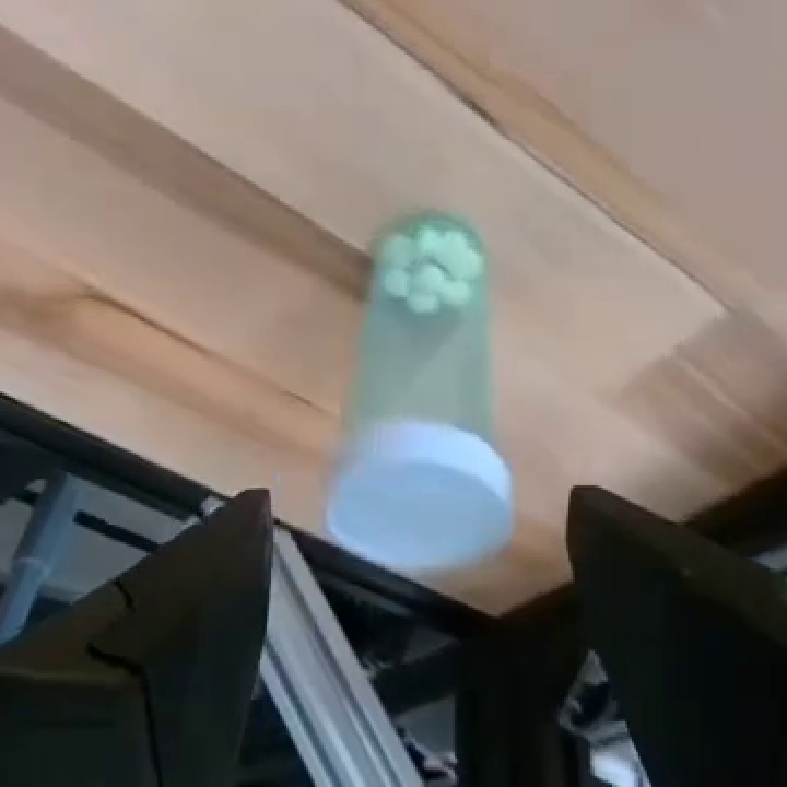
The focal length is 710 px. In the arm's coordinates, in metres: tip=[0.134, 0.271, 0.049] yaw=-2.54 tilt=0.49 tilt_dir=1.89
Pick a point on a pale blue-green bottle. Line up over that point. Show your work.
Pale blue-green bottle: pixel (420, 484)
Going straight down, the gripper lands at: (432, 513)
Offset right in the picture ≈ -0.003 m
Offset up in the picture ≈ 0.014 m
Picture right, in the arm's axes = (cos(yaw), sin(yaw)) = (cos(-2.54), sin(-2.54)) = (-0.824, -0.566)
Picture up, in the arm's axes = (-sin(yaw), cos(yaw)) = (0.566, -0.824)
Move = offset right * picture right + offset up * picture up = -0.003 * (-0.824, -0.566) + 0.014 * (0.566, -0.824) = (0.010, -0.010) m
Target = tip + move = (0.134, 0.271) + (0.010, -0.010) = (0.144, 0.261) m
Length of the move = sqrt(0.010^2 + (-0.010)^2) = 0.014 m
Lined up before moving (within 0.02 m)? 0.014 < 0.02, so yes
